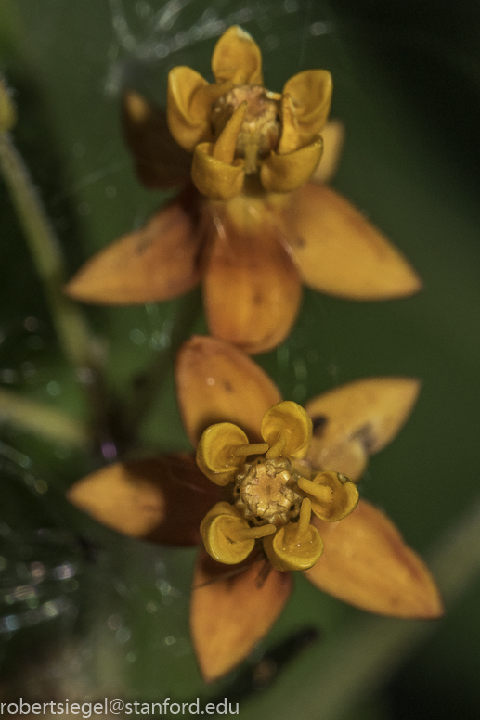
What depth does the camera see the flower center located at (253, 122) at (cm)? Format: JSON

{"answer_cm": 4.1}

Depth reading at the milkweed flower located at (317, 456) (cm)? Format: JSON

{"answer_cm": 4.0}

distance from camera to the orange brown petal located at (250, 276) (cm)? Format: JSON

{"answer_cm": 4.1}

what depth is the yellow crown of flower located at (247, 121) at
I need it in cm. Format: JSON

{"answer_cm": 4.1}

